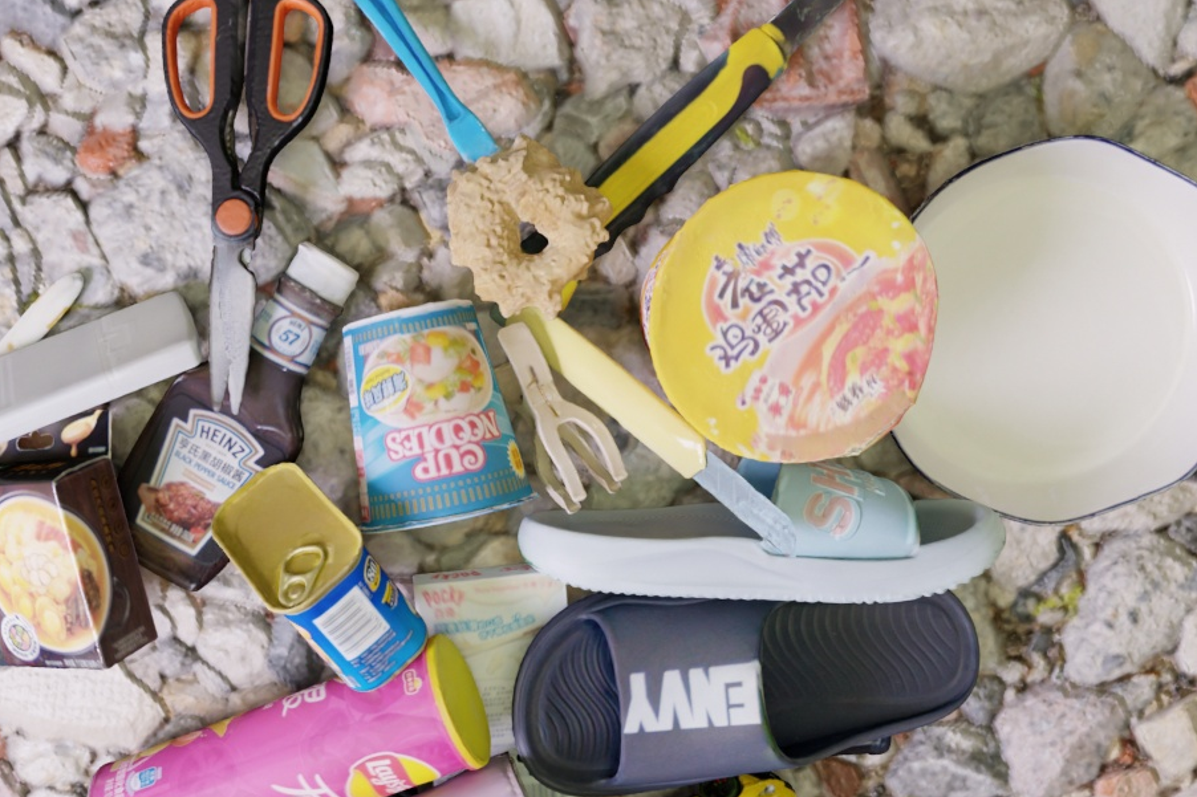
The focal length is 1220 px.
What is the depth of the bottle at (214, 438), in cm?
66.0
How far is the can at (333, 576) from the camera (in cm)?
62.6
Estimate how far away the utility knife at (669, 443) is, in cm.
61.9
